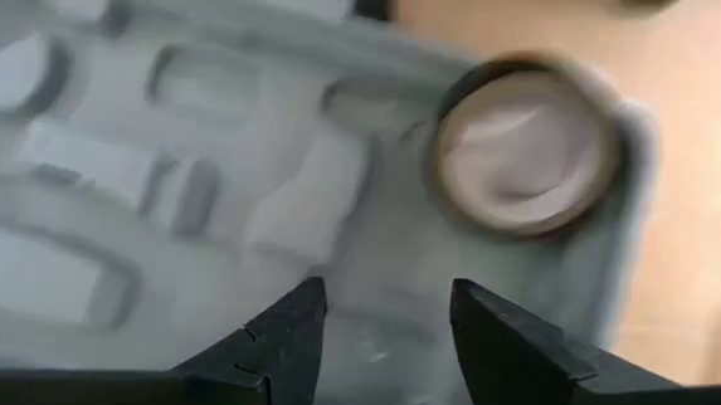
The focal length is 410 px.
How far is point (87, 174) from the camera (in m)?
0.124
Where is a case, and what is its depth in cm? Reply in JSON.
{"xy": [125, 189], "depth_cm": 12.3}
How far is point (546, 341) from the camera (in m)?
0.070
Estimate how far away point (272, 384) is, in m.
0.061
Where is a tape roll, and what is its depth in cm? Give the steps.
Position in the image: (526, 145)
Edge pixels: (464, 213), (584, 93)
Apparent size = sqrt((584 - 464)^2 + (213 - 93)^2) = 170 px
Real size: about 4.2 cm
Distance = focal length * real size / apparent size = 410 * 4.2 / 170 = 10.1 cm
